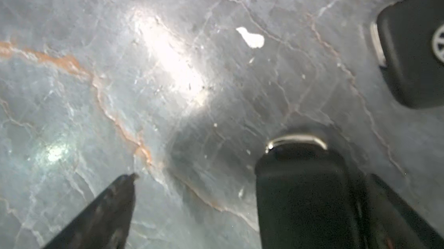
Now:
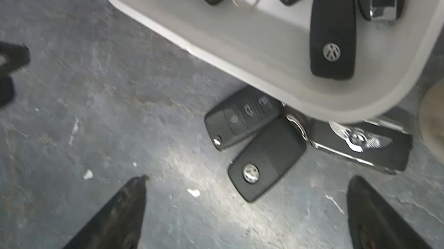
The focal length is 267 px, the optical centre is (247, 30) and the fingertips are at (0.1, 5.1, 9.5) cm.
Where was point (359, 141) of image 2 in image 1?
out of view
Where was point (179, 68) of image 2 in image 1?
out of view
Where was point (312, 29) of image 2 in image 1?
out of view
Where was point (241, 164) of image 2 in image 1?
[437, 13]
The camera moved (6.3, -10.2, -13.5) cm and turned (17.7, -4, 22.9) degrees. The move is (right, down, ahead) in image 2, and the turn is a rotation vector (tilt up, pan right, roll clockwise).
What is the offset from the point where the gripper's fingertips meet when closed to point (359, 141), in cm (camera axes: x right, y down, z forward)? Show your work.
Same point in image 1: out of view, so can't triangulate
Depth ≈ 18.8 cm
Right of the camera ≈ 7.9 cm
Down from the camera ≈ 7.4 cm
From the fingertips = (right, down, depth) − fingertips = (7.9, 7.4, 18.8) − (0.1, 5.1, 9.5) = (7.8, 2.3, 9.3) cm
Between the fingers? no
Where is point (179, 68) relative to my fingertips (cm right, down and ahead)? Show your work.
Same point in image 1: out of view, so can't triangulate
Depth ≈ 25.6 cm
Right of the camera = (x − centre x) × depth / focal length = (179 − 247) × 25.6 / 267 = -6.5 cm
Down from the camera = (y − centre y) × depth / focal length = (68 − 30) × 25.6 / 267 = 3.6 cm
From the fingertips = (right, down, depth) − fingertips = (-6.5, 3.6, 25.6) − (0.1, 5.1, 9.5) = (-6.6, -1.5, 16.1) cm
Between the fingers? no
